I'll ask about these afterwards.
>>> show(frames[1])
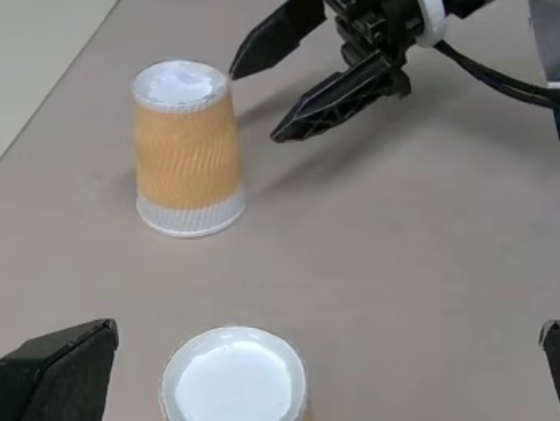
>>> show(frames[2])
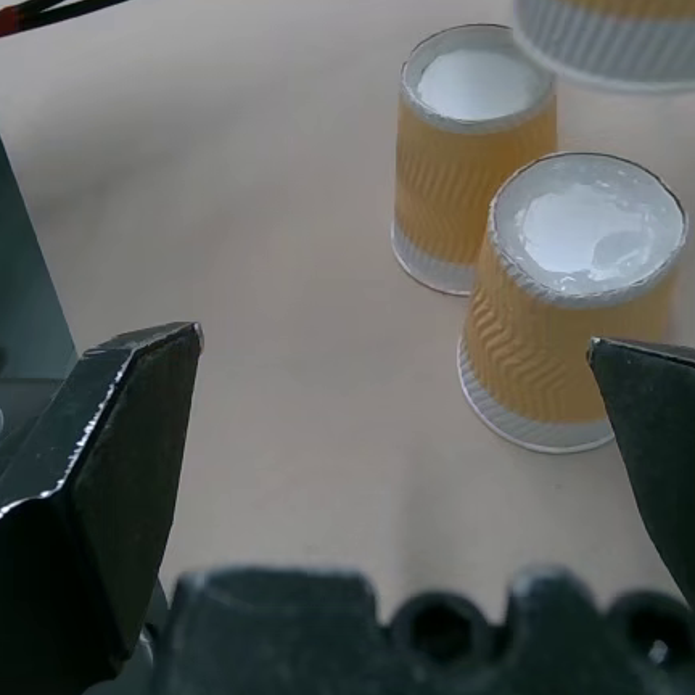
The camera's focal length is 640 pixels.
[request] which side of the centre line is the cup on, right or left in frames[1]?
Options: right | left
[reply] left
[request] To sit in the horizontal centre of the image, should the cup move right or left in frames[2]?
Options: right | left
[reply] left
